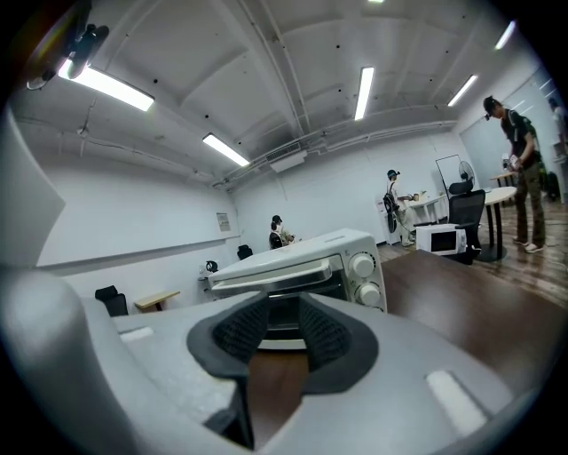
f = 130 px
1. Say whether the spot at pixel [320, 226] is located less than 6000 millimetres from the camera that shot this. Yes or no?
Yes
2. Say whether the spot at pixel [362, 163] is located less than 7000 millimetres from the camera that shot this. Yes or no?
Yes
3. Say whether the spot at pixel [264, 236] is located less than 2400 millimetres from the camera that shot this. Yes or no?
No
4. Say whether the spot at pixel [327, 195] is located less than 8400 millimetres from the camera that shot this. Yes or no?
Yes
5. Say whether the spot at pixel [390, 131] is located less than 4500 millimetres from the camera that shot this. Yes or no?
Yes
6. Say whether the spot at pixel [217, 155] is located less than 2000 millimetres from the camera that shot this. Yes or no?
No
